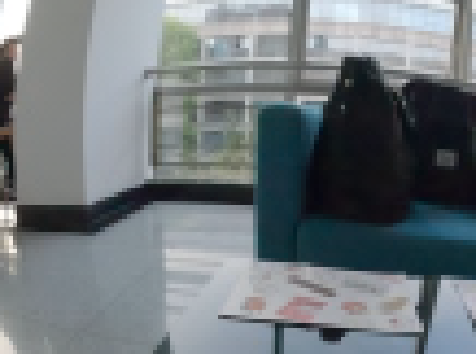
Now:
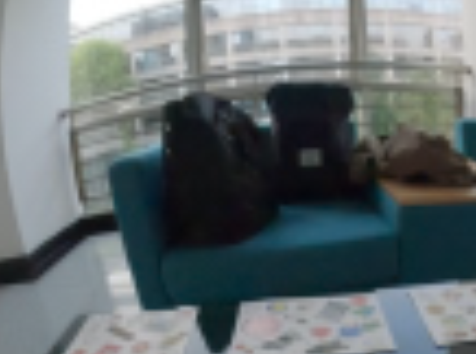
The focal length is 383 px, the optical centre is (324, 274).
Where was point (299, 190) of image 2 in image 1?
[429, 188]
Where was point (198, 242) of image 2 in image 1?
[344, 215]
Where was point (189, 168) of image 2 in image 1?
[357, 132]
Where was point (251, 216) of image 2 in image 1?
[404, 199]
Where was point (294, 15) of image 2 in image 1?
[402, 22]
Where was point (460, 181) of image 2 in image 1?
out of view
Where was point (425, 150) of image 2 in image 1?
out of view
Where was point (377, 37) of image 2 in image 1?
out of view
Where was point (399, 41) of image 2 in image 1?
out of view
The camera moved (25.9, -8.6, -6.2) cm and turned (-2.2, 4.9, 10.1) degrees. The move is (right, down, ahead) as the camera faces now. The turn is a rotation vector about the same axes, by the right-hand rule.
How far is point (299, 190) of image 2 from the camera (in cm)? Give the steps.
Same point in image 1: (429, 188)
Lens distortion: too large to triangulate
Depth ≈ 122.4 cm
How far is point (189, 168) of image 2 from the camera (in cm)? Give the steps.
Same point in image 1: (357, 132)
Lens distortion: too large to triangulate
Depth ≈ 82.1 cm
